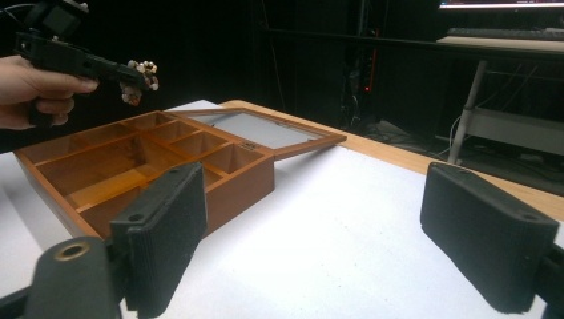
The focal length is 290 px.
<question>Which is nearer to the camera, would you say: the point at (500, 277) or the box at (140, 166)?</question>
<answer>The point at (500, 277).</answer>
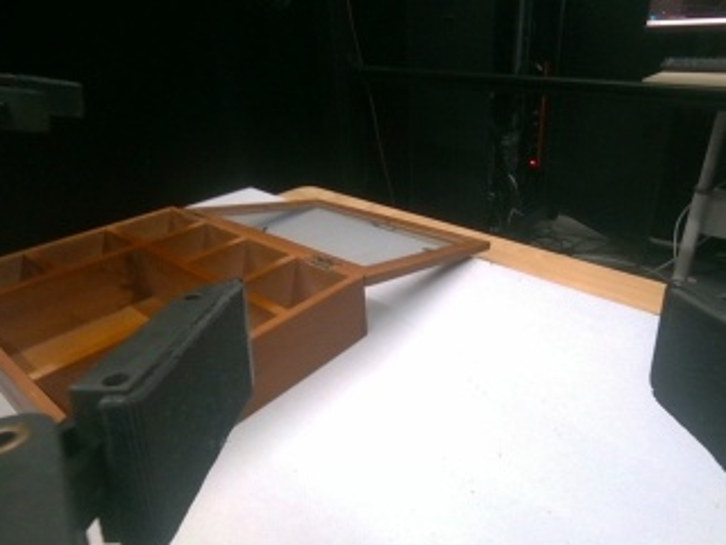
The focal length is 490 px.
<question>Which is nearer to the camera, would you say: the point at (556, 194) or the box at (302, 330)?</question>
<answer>The box at (302, 330).</answer>
